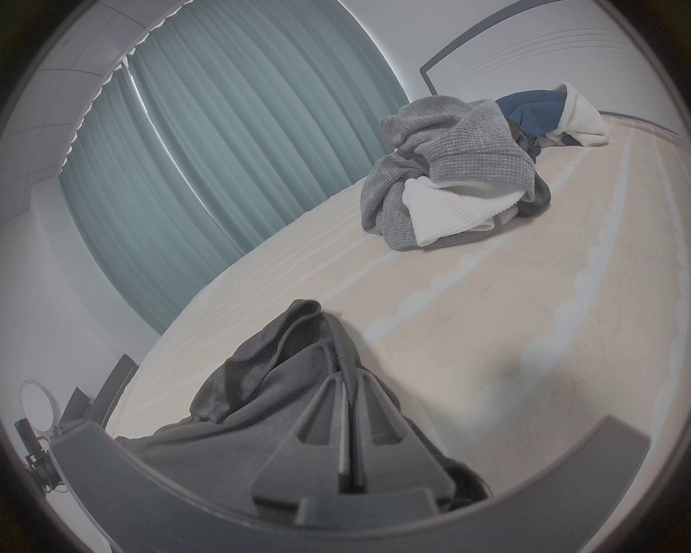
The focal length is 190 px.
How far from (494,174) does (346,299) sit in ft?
0.510

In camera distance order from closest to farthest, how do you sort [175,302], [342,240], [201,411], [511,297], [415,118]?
[511,297]
[201,411]
[415,118]
[342,240]
[175,302]

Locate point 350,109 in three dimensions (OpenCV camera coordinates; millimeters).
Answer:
(41, -1197, 1060)

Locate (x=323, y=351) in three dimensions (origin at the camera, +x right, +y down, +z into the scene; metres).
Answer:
(-0.013, 0.048, 0.113)

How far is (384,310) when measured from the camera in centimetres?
13.4

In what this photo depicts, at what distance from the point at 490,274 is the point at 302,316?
140 millimetres

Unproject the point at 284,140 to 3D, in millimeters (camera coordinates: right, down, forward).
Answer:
(-421, -941, 1076)

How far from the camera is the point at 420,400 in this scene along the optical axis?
0.075m

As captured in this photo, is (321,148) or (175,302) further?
(175,302)

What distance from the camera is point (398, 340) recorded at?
109 mm

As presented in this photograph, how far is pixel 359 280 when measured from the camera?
18.2 cm

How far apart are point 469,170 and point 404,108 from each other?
0.147 meters

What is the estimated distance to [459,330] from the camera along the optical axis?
9.1 cm

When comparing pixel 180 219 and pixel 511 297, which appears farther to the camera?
pixel 180 219

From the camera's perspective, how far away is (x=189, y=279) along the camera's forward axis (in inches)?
54.90

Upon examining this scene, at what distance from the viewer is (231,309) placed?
33.3cm

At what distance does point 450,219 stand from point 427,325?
0.295 ft

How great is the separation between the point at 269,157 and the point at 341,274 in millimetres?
1330

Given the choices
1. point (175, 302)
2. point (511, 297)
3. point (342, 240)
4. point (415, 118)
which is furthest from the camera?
point (175, 302)

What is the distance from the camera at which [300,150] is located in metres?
1.128

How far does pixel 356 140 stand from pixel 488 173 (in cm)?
139.5

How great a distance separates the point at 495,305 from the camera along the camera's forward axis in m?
0.089

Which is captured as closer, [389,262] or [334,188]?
[389,262]
